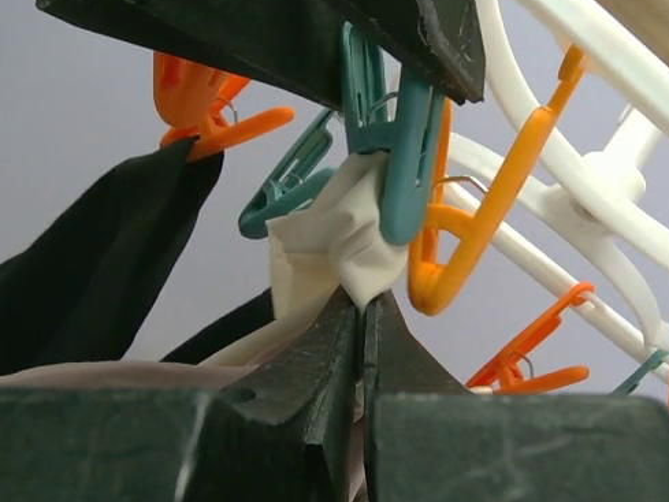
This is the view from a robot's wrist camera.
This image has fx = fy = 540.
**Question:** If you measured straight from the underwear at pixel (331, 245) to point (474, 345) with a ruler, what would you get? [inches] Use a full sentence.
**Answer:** The real-world distance between the underwear at pixel (331, 245) and point (474, 345) is approximately 14.3 inches.

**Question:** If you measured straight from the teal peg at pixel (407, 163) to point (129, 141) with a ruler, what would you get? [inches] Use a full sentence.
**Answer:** The real-world distance between the teal peg at pixel (407, 163) and point (129, 141) is approximately 14.9 inches.

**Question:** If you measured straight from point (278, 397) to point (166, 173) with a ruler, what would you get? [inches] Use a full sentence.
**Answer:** The real-world distance between point (278, 397) and point (166, 173) is approximately 6.9 inches.

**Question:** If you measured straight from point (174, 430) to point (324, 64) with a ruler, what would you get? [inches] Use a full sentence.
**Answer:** The real-world distance between point (174, 430) and point (324, 64) is approximately 4.6 inches.

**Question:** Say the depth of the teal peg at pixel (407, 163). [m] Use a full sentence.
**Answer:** The z-distance from the camera to the teal peg at pixel (407, 163) is 0.124 metres.

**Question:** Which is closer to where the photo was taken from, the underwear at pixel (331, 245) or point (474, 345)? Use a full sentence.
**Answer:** Checking the underwear at pixel (331, 245) against point (474, 345), the one with less depth is the underwear at pixel (331, 245).

